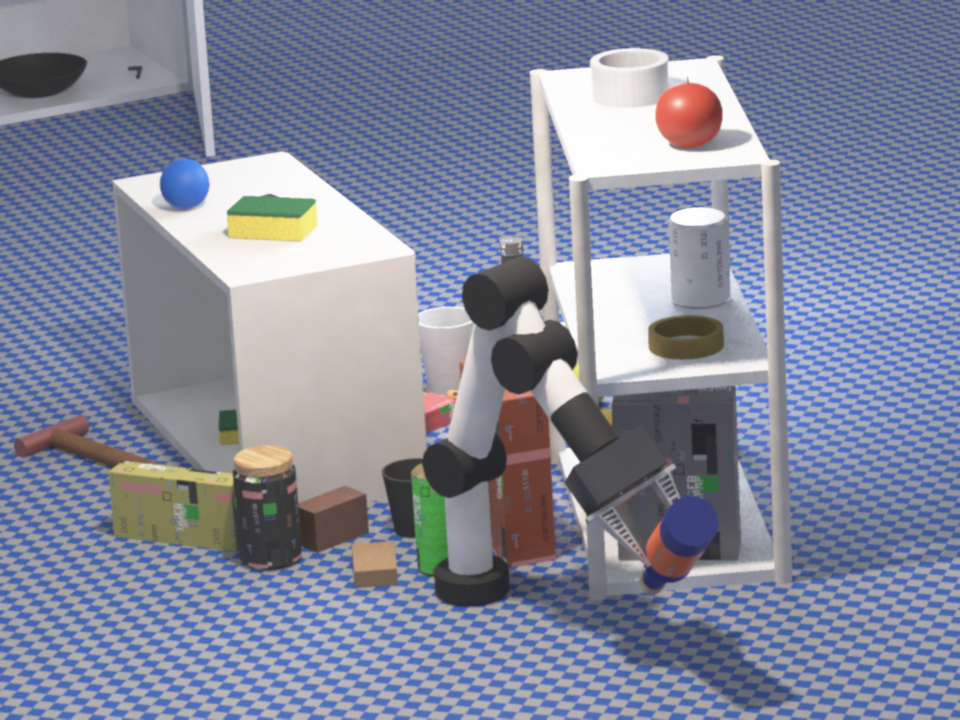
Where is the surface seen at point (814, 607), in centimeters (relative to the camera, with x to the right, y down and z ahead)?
(39.9, 29.5, 477.6)

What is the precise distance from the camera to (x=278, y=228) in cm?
515.2

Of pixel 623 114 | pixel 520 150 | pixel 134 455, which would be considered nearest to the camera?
pixel 623 114

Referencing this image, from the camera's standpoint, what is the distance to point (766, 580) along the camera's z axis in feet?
15.93

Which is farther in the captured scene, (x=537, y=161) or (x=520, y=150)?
(x=520, y=150)

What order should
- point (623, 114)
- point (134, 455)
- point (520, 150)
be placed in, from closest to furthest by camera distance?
point (623, 114) → point (134, 455) → point (520, 150)

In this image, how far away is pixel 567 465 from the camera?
5201 mm

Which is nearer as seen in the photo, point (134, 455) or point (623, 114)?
point (623, 114)

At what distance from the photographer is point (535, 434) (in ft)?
16.04

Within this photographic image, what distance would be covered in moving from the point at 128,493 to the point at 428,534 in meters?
0.42

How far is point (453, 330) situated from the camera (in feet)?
17.92

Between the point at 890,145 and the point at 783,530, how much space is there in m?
1.76

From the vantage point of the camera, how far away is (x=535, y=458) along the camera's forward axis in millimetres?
4901

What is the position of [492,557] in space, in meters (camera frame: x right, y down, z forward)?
(0.015, 0.241, 4.882)

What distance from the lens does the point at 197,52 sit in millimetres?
6568

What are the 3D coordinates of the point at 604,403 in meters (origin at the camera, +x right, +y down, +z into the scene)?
(0.169, 0.059, 5.449)

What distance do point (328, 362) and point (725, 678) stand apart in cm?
76.4

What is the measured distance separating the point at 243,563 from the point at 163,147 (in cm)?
181.0

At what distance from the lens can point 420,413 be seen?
5.15m

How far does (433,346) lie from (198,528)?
57.1 centimetres

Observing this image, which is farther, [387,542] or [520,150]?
[520,150]

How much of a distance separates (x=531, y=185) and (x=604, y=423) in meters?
1.78

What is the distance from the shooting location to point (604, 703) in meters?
4.56
